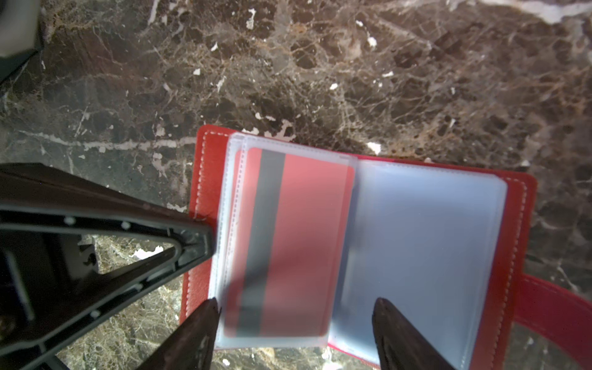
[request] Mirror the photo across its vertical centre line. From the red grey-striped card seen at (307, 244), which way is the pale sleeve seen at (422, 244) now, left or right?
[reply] left
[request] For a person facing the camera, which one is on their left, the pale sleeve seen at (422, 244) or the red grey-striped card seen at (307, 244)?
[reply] the pale sleeve
